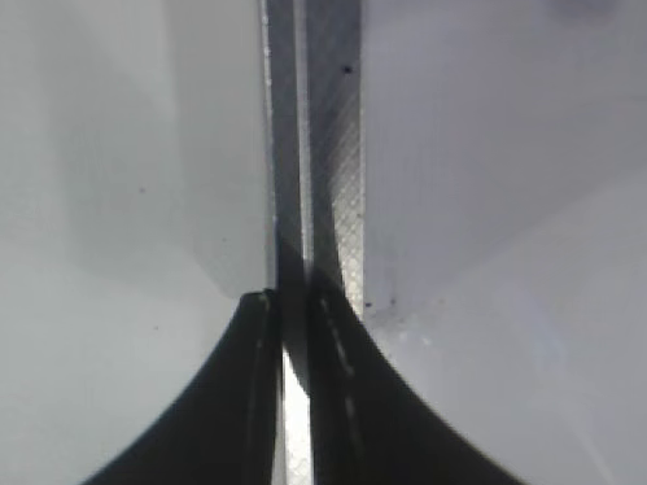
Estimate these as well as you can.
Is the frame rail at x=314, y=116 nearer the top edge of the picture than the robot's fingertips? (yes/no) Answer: Yes.
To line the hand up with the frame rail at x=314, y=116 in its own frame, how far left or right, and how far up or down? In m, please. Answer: Go 0.004 metres right and 0.040 metres up.
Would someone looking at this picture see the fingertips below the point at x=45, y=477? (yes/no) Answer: No.
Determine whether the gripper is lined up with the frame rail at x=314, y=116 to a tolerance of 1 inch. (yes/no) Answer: No
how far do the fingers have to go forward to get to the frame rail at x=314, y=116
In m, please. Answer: 0.012 metres from the fingertips.
